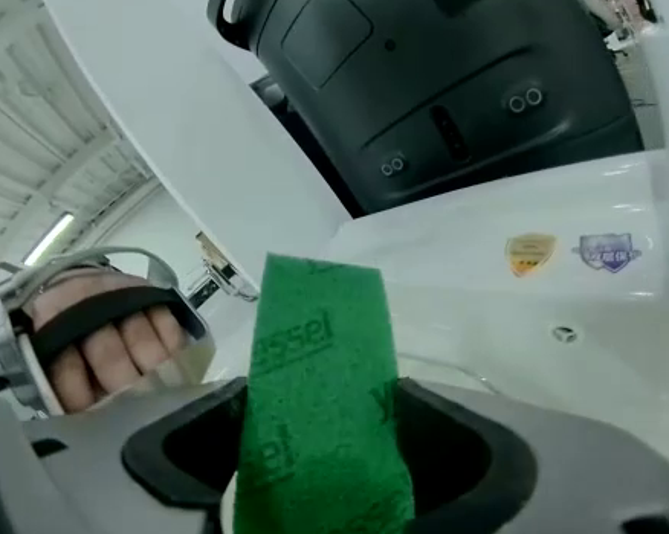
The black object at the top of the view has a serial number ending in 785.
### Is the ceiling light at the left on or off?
On

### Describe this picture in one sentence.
A gripper holds a green strip of material with dark lettering over a glossy white basin-like surface, with a large black object behind it and a strapped hand at the left.

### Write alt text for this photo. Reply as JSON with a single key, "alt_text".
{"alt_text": "Close view of a green strip with printed lettering held in a gripper, with a glossy white surface, a black object and a hand under a black strap around it."}

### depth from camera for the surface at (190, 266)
That's 299.5 cm.

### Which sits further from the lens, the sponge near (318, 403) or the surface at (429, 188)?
the surface at (429, 188)

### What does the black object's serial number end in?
785

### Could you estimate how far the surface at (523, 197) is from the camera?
Looks like 16.4 cm.

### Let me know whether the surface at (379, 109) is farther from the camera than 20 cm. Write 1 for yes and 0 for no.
1

